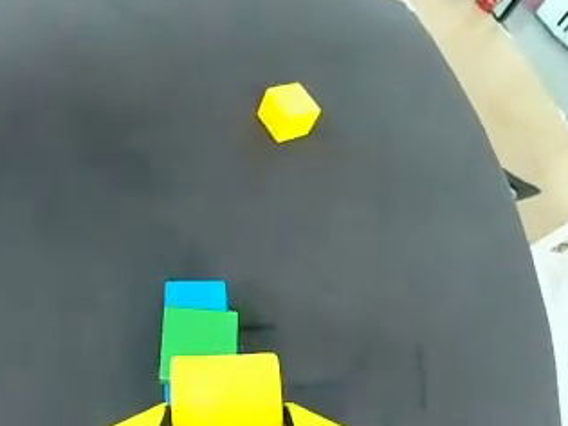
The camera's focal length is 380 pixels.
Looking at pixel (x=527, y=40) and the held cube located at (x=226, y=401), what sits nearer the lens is the held cube located at (x=226, y=401).
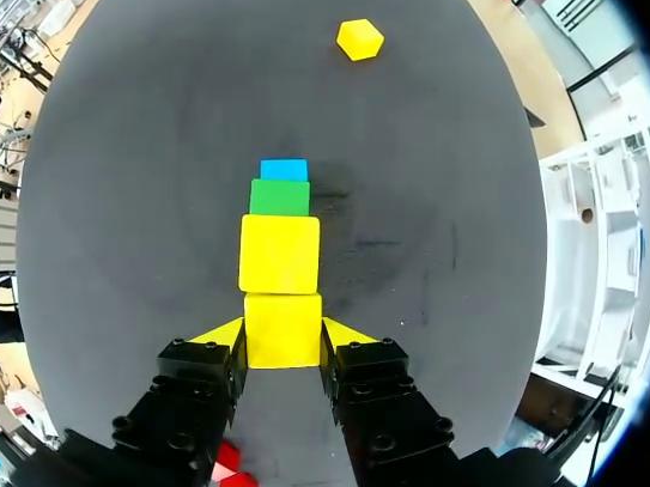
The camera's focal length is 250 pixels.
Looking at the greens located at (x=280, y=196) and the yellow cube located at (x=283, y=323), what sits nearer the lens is the yellow cube.
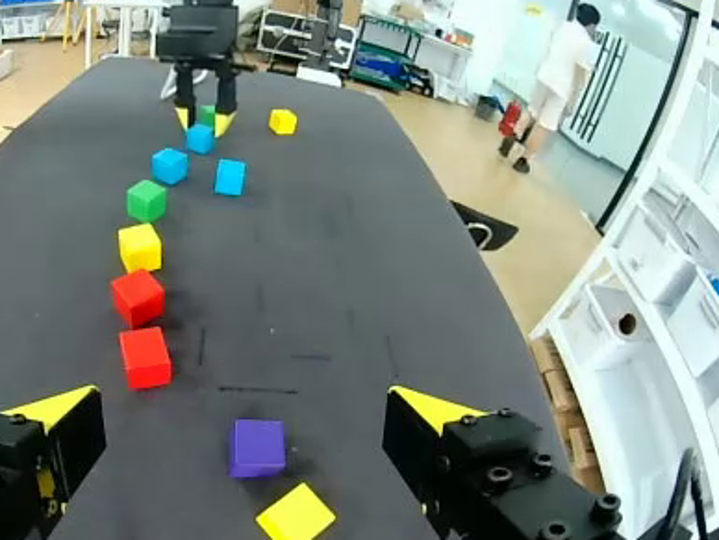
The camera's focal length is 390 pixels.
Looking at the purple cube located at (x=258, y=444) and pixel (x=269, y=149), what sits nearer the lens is the purple cube located at (x=258, y=444).
